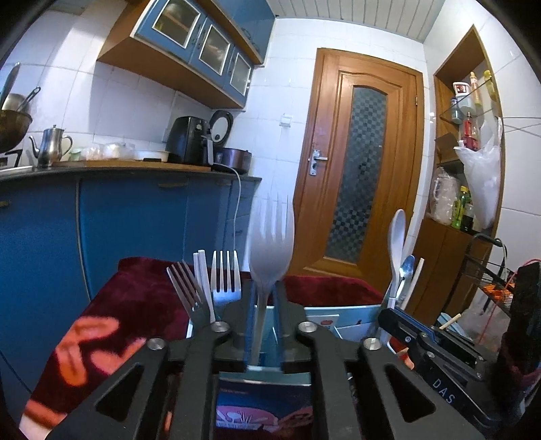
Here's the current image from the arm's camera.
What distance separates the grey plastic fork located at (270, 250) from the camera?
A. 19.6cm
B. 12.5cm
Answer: B
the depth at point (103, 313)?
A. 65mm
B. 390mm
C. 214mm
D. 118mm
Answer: C
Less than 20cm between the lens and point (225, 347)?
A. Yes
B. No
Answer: A
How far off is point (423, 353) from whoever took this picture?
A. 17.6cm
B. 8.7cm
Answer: B
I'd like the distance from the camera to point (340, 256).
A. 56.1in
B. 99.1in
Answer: A
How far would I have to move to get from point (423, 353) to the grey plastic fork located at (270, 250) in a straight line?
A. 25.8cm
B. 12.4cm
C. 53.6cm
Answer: B
